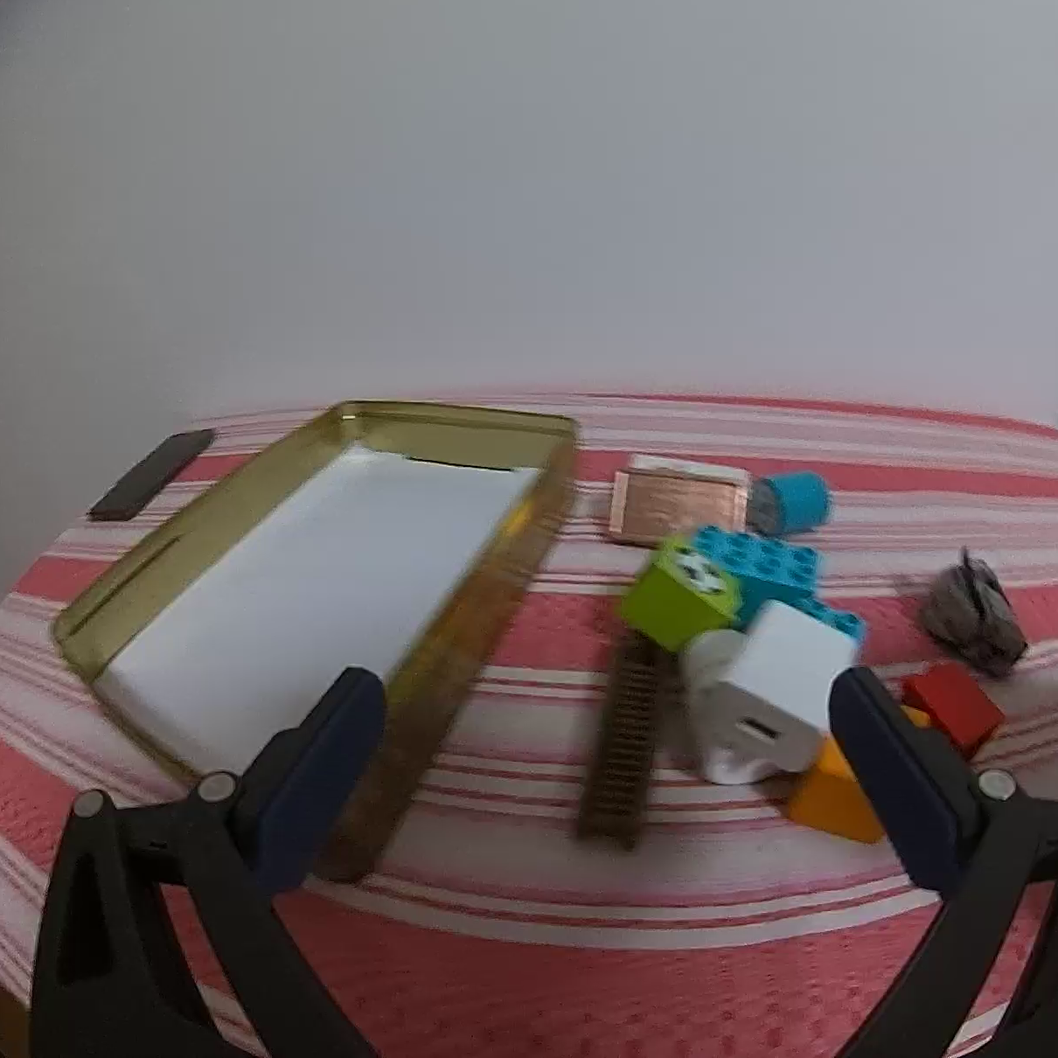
Question: Looking at this photo, what's the depth of the large blue studded brick at (774,570)?
A. 0.34 meters B. 0.76 meters C. 0.22 meters D. 0.51 meters
Answer: C

Question: Looking at this photo, what's the depth of the green cube?
A. 0.43 meters B. 0.20 meters
Answer: B

Question: Looking at this photo, what's the depth of the blue cylinder?
A. 0.43 meters B. 0.13 meters C. 0.29 meters D. 0.19 meters
Answer: C

Question: Does the green cube fit in 0.058 meters of space side to side?
A. Yes B. No
Answer: A

Question: How long would a straight line from the green cube at (681,598) to the large blue studded brick at (774,570) be?
A. 0.05 meters B. 0.03 meters
Answer: A

